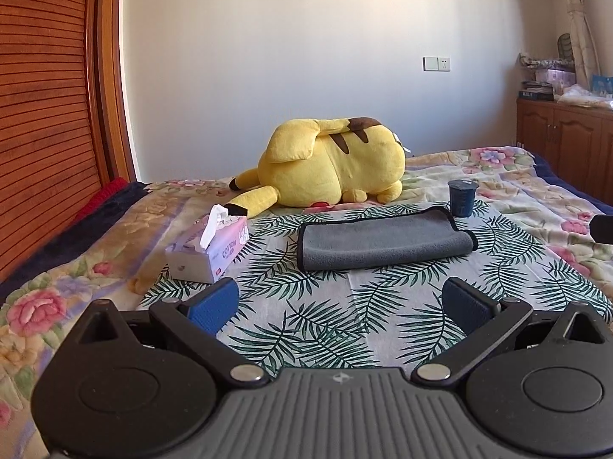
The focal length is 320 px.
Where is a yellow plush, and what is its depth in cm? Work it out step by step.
Position in the image: (343, 159)
Opposite edges: (311, 119), (320, 201)
Apparent span = √((320 − 311)² + (201 − 119)²) = 82 px
Physical span ≈ 21.6 cm
Distance from the camera = focal length × physical span / apparent span = 320 × 21.6 / 82 = 84.3 cm
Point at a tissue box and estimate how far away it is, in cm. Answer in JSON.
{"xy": [189, 262], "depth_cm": 44.6}
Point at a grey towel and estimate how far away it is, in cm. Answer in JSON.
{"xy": [340, 241], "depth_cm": 55.1}
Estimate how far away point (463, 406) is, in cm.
4.9
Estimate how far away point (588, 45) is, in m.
1.254
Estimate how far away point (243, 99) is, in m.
1.689
